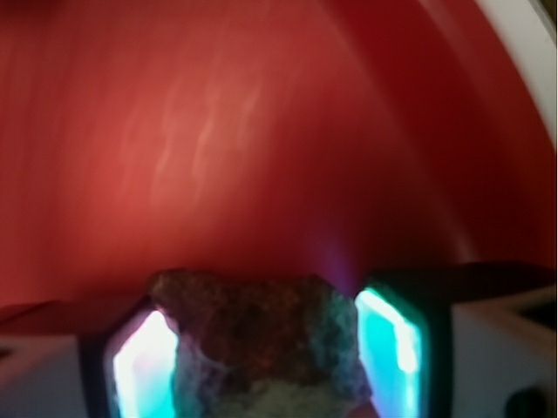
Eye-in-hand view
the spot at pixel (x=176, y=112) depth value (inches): 3
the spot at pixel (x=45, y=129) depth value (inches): 3
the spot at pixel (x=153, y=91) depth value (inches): 3
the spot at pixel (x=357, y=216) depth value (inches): 3
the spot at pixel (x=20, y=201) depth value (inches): 3
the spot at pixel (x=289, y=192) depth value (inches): 3
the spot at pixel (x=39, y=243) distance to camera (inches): 3
